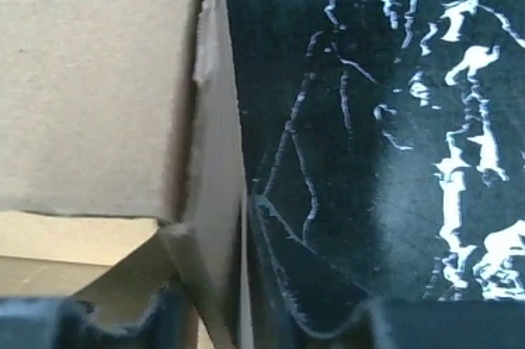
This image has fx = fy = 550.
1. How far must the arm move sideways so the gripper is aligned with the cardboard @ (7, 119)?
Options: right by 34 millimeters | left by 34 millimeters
left by 34 millimeters
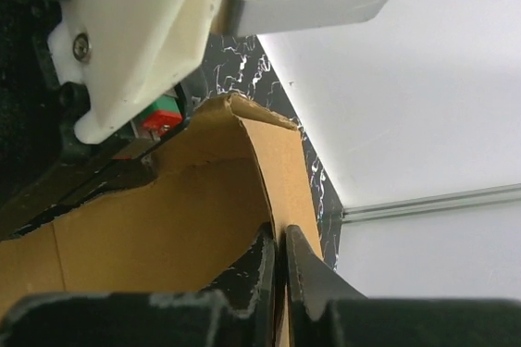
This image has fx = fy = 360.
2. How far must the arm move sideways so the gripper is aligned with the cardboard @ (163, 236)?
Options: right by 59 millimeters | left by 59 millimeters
left by 59 millimeters
